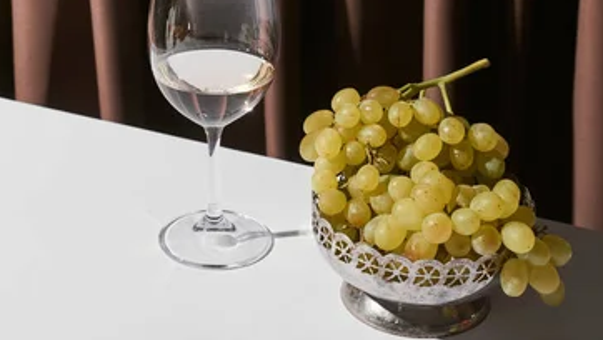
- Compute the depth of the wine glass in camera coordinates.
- Approx. 1.27 metres
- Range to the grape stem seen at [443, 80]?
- Approx. 1.22 metres
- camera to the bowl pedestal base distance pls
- Approx. 1.20 metres
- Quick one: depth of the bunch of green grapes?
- Approx. 1.17 metres
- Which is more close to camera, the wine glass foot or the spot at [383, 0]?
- The wine glass foot
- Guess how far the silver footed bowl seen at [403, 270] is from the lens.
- Approx. 1.16 metres
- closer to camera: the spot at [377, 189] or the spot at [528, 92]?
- The spot at [377, 189]
